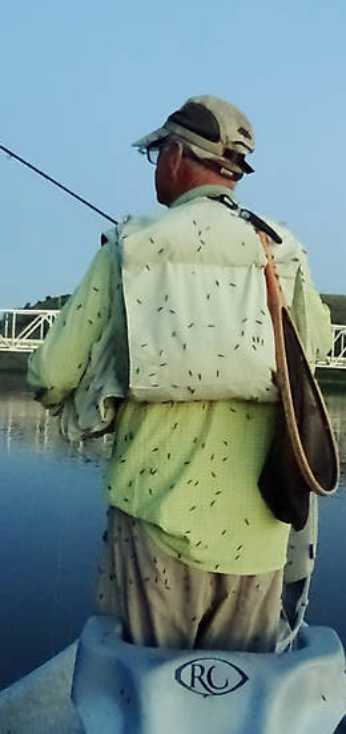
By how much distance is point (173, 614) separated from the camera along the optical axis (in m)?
2.11

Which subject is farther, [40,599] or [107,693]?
[40,599]

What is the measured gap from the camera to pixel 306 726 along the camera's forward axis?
195 centimetres

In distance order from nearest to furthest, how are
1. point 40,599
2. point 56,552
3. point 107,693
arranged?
point 107,693 → point 40,599 → point 56,552

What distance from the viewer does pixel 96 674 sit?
199cm

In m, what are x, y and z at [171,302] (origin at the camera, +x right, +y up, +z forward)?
(0.00, 0.14, 2.01)

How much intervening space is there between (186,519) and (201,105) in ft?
3.30

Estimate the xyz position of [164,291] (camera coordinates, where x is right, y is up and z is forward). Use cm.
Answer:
(-2, 17, 202)

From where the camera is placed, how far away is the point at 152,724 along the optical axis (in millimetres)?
1865

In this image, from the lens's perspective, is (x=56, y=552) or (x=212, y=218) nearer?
(x=212, y=218)

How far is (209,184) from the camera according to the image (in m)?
2.25

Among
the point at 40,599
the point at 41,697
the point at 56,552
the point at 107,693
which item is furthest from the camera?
the point at 56,552

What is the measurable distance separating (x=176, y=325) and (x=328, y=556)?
1063cm

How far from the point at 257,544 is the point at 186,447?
29 centimetres

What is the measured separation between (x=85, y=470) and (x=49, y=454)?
315 cm

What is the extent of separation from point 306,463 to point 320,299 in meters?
0.63

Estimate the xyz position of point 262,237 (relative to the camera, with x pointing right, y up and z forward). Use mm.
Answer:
(212, 306, 2138)

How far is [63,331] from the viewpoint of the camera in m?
2.10

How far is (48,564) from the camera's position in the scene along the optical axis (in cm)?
1064

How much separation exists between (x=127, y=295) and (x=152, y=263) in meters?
0.09

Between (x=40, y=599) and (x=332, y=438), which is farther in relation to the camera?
(x=40, y=599)

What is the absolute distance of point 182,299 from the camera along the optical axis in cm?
202

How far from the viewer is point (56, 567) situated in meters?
10.5
